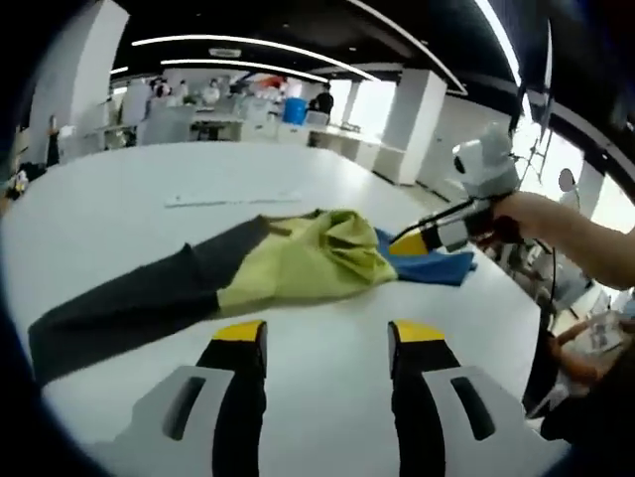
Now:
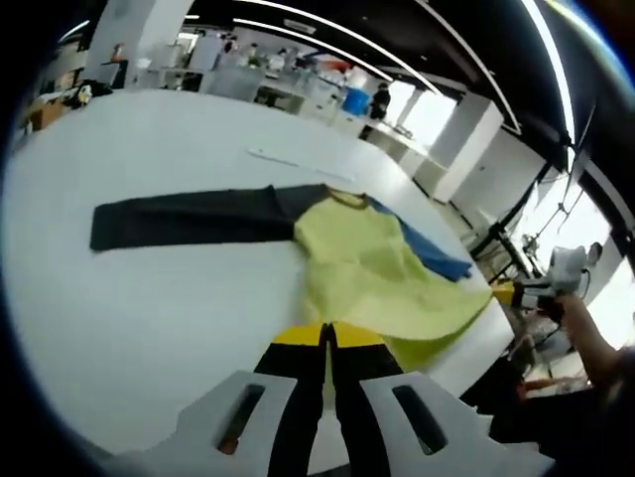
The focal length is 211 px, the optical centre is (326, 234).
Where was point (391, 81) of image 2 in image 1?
[327, 82]
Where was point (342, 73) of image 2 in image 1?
[277, 87]
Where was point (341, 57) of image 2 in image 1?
[272, 72]
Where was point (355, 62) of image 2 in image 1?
[287, 73]
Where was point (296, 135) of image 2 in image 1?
[226, 164]
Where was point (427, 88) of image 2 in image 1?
[363, 78]
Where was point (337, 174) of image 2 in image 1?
[281, 196]
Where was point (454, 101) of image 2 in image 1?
[393, 83]
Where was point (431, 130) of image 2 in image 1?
[378, 118]
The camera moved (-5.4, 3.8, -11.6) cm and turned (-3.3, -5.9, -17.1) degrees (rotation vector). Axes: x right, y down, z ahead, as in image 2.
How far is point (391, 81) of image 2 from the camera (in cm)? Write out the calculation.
In image 1: (327, 82)
Lens distortion: too large to triangulate
Estimated depth ≈ 527.8 cm
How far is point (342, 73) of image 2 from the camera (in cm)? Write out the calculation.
In image 1: (277, 87)
Lens distortion: too large to triangulate
Estimated depth ≈ 486.4 cm
